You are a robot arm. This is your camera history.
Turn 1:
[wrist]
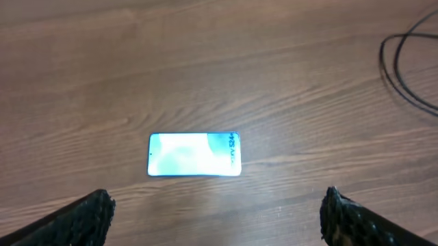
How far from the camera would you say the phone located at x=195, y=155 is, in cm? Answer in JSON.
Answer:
{"result_cm": 38.3}
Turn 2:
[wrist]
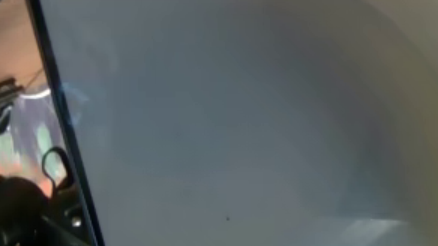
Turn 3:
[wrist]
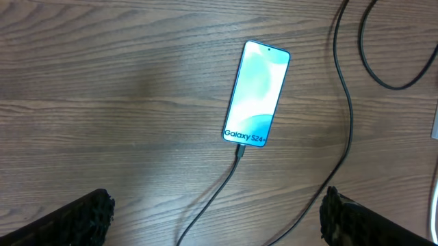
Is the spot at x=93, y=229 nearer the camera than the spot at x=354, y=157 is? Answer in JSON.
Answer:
{"result": true}
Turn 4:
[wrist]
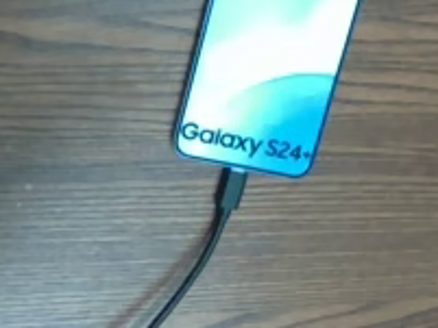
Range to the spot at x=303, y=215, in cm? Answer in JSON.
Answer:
{"result_cm": 39.5}
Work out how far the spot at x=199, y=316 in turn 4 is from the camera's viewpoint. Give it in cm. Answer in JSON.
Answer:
{"result_cm": 39.7}
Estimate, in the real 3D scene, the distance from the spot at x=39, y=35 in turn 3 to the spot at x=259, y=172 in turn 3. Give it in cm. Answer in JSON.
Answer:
{"result_cm": 38.0}
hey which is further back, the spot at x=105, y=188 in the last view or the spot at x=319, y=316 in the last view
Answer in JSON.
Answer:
{"result": "spot at x=319, y=316 in the last view"}
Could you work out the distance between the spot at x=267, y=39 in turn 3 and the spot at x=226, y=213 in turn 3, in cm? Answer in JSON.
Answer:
{"result_cm": 30.1}
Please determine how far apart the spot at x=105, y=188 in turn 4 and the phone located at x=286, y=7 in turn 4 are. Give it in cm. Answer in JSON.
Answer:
{"result_cm": 12.8}
